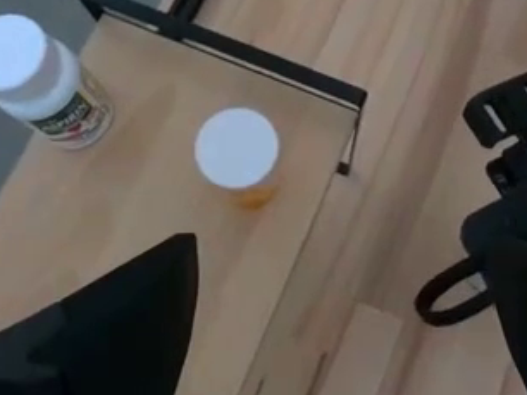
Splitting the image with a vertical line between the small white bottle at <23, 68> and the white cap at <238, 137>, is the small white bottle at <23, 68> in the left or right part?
left
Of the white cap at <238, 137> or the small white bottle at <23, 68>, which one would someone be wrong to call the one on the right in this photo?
the small white bottle
